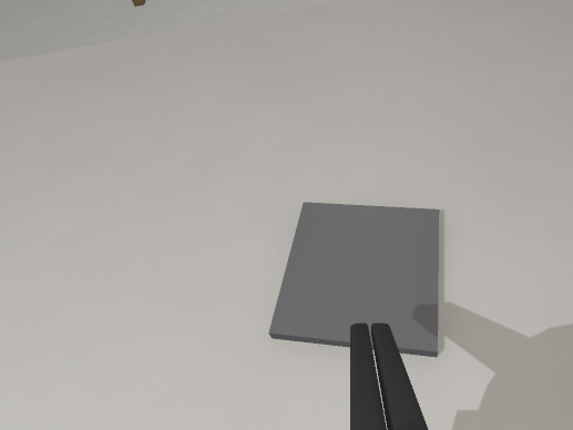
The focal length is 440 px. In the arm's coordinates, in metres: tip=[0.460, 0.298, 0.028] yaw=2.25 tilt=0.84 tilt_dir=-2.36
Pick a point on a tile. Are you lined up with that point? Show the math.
Tile: at (361, 276)
Going straight down, the gripper lands at: (377, 376)
Error right in the image ≈ -0.003 m
Error up in the image ≈ 0.039 m
Image right, in the arm's axes = (cos(yaw), sin(yaw)) = (cos(2.25), sin(2.25)) = (-0.628, 0.778)
Image up, in the arm's axes = (-sin(yaw), cos(yaw)) = (-0.778, -0.628)
Move = error right × image right + error up × image up = -0.003 × (-0.628, 0.778) + 0.039 × (-0.778, -0.628) = (-0.028, -0.027) m
Goal = tip + move = (0.460, 0.298) + (-0.028, -0.027) = (0.432, 0.271) m
Length of the move = √((-0.028)² + (-0.027)²) = 0.039 m
Lined up (within 0.02 m)? 0.039 ≥ 0.02, so no
